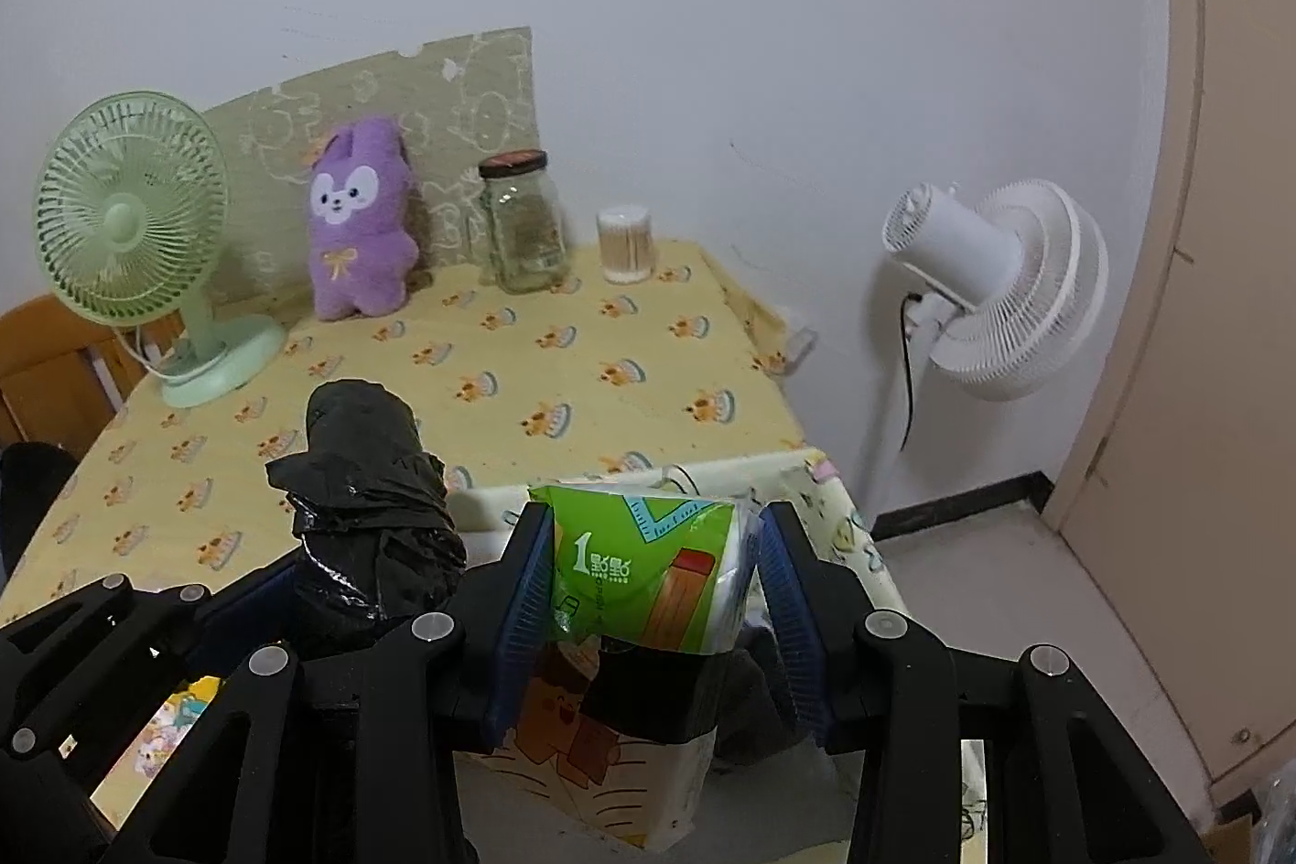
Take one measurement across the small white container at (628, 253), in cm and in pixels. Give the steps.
True span ~ 8.1 cm
Edges: (621, 205), (631, 283)
Apparent span = sqrt((631 - 621)**2 + (283 - 205)**2) = 79 px
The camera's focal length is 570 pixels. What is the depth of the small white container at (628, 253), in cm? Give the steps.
Depth = focal length * true span / apparent span = 570 * 8.1 / 79 = 58.4 cm
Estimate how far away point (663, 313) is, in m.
0.518
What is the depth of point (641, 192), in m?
0.649
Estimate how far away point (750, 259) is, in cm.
71.6
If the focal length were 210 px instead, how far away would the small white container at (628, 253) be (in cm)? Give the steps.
Depth = focal length * true span / apparent span = 210 * 8.1 / 79 = 21.5 cm
